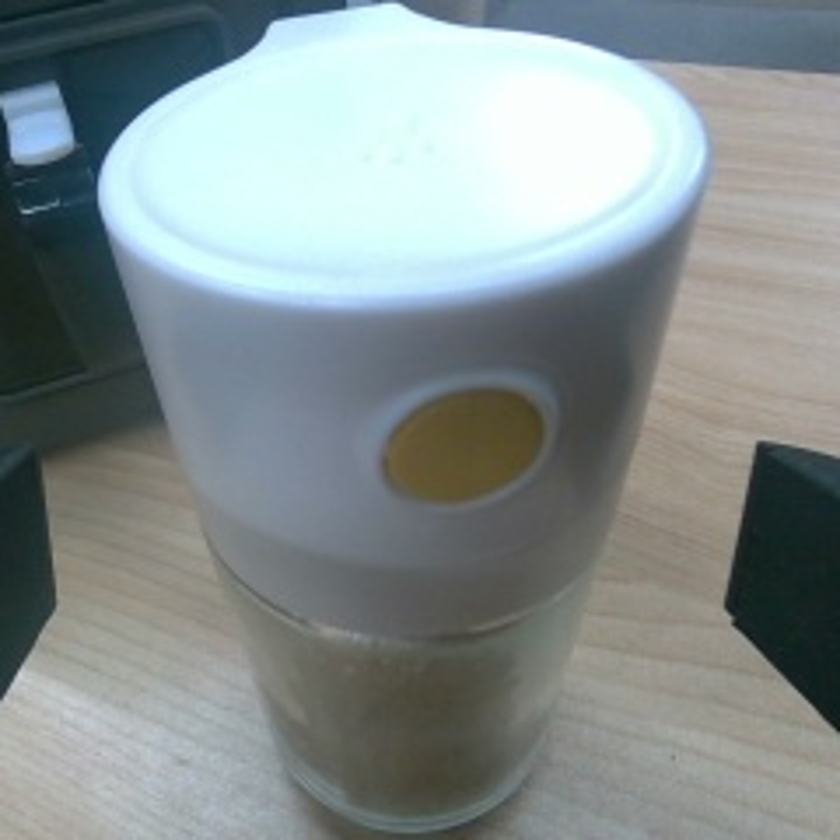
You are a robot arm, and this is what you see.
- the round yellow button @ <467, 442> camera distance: 7 centimetres
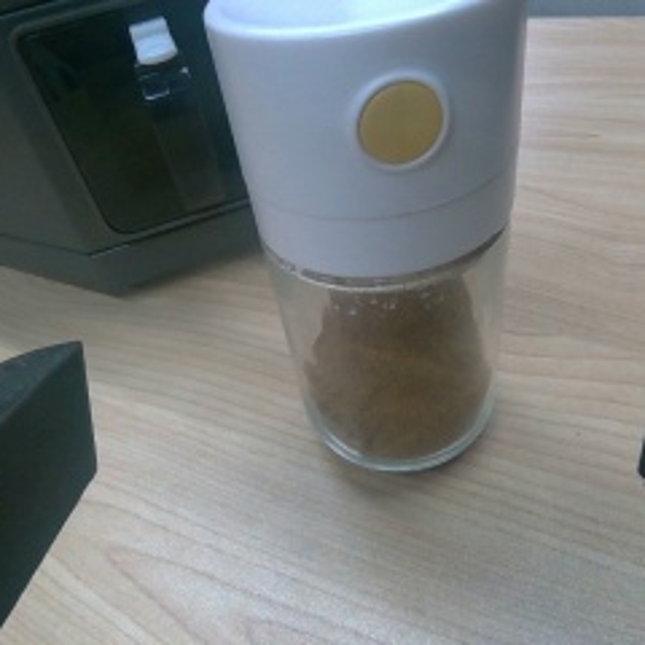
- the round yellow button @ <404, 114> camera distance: 9 centimetres
